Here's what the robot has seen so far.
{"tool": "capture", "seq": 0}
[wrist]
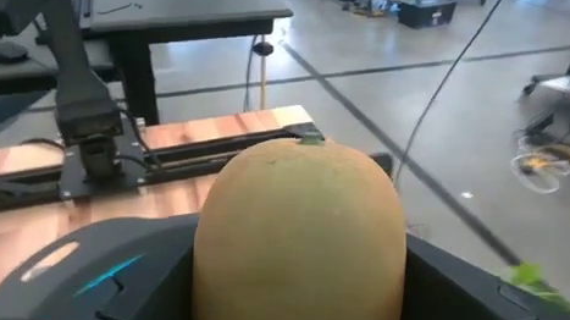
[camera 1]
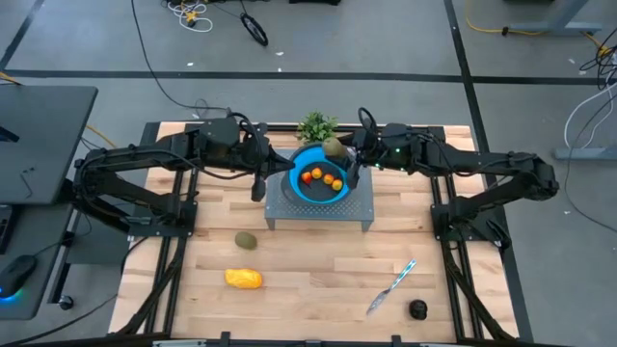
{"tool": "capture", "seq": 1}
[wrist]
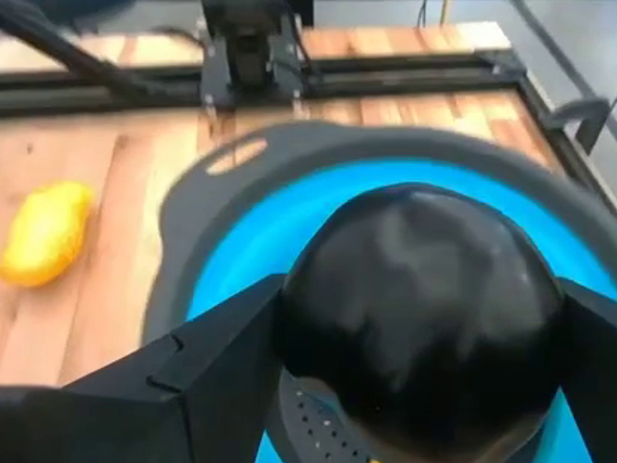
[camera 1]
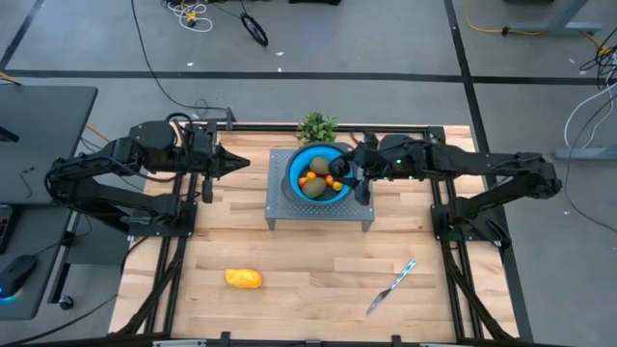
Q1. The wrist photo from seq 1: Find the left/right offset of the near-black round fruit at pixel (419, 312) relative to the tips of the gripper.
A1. Centering the tool tip on the near-black round fruit at pixel (419, 312) calls for a sideways translation of 0.4 cm to the left.

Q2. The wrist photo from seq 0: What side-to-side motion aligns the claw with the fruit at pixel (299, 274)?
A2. Lining my fingers up with the fruit at pixel (299, 274) takes a sideways move of 0.3 cm to the left.

